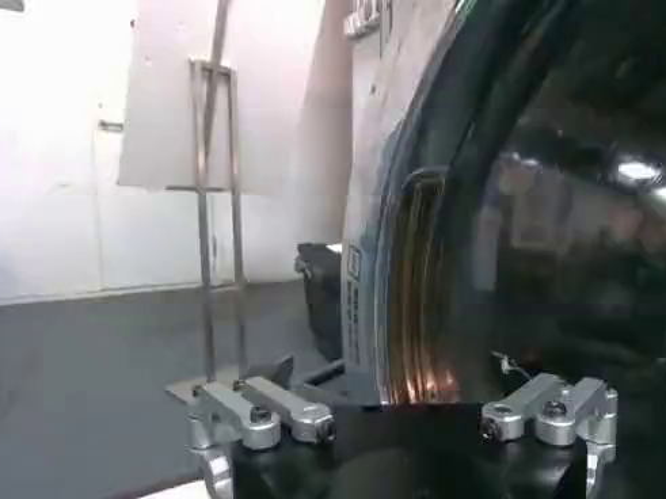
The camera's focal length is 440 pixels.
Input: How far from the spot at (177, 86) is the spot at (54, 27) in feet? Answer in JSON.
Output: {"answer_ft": 6.5}
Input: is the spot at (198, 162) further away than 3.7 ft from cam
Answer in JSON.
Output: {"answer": true}
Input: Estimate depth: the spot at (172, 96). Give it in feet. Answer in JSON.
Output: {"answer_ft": 4.3}
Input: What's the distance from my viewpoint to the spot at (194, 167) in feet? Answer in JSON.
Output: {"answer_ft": 4.7}
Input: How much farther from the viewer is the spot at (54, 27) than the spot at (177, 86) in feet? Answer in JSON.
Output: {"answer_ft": 4.6}
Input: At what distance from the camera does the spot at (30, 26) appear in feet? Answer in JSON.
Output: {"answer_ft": 8.7}
